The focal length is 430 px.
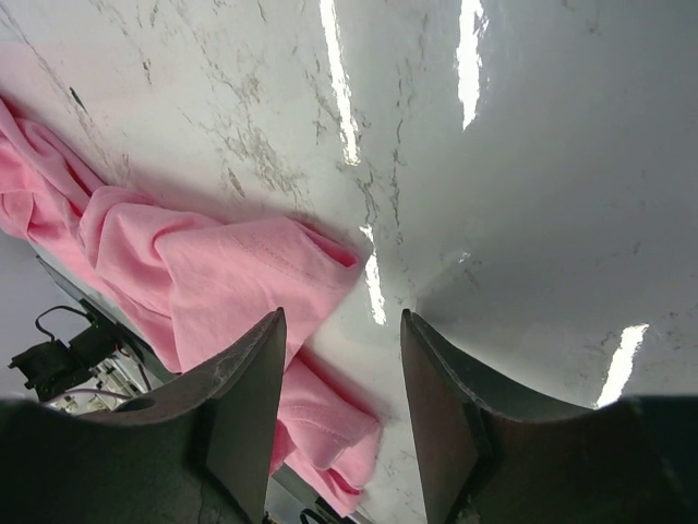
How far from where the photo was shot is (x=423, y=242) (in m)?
0.13

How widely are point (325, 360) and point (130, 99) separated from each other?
6.21 inches

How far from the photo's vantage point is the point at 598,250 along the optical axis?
93 millimetres

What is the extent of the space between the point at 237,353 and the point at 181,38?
0.353 feet

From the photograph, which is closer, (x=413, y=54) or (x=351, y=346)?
(x=413, y=54)

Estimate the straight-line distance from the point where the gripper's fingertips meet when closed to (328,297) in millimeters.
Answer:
19

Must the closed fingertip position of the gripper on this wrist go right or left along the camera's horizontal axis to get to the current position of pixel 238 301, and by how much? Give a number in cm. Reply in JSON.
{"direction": "left", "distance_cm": 4.8}

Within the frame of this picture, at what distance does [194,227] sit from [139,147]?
0.06 meters

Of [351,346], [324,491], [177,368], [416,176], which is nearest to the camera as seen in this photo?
[416,176]

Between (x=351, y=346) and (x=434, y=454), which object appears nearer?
(x=434, y=454)

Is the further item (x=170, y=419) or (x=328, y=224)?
(x=328, y=224)

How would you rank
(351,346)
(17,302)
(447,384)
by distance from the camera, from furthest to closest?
(17,302), (351,346), (447,384)

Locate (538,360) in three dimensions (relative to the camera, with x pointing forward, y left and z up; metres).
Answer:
(0.126, -0.057, -0.029)

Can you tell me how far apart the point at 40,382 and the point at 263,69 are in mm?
736

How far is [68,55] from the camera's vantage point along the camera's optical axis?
8.07 inches

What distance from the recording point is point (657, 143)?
0.07 metres

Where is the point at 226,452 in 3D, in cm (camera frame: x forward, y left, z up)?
(7.8, 2.2, -3.5)

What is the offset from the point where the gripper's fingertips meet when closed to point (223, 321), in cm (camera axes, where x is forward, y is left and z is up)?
(6.1, 5.9, -0.8)

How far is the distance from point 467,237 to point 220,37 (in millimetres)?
95

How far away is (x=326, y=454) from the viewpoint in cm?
21.4

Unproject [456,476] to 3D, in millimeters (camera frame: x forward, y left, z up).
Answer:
(75, -19, -38)

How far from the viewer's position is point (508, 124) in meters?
0.09

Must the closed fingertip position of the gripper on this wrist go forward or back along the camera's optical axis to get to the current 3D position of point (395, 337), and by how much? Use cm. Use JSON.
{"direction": "forward", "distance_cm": 2.1}

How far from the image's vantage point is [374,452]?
269 millimetres

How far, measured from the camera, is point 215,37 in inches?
5.14

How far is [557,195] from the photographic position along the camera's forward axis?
0.09 m
